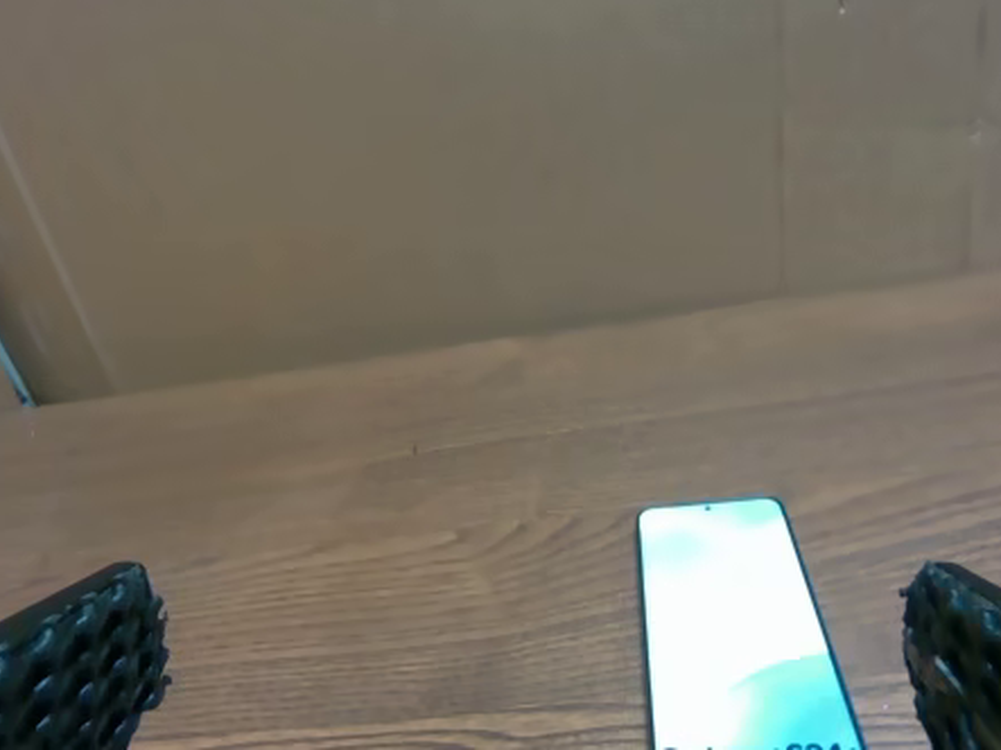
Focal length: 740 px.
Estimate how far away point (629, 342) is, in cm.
59.3
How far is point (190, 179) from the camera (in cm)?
63.6
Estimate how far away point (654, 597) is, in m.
0.336
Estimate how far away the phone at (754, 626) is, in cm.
30.7
